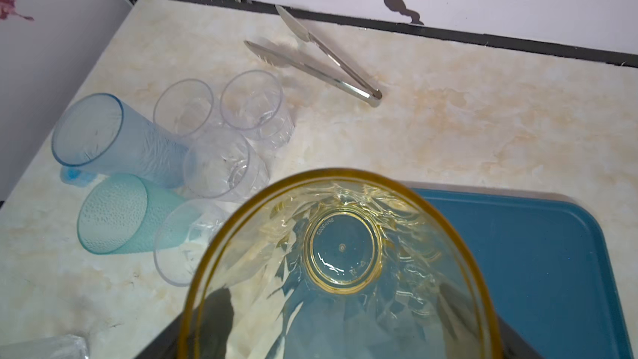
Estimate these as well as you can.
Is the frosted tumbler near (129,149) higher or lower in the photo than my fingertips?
higher
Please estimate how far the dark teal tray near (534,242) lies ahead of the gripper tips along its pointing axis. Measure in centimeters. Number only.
16.2
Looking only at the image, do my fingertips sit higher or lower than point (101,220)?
lower
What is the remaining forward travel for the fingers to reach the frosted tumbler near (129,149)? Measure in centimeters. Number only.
19.4
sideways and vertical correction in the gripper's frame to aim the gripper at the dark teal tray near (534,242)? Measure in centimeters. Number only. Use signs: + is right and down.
[+24.4, +14.3]
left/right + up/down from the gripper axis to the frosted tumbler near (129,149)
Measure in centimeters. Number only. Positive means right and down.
[-22.8, +4.0]
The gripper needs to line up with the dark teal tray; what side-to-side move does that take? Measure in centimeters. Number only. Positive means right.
+24.4
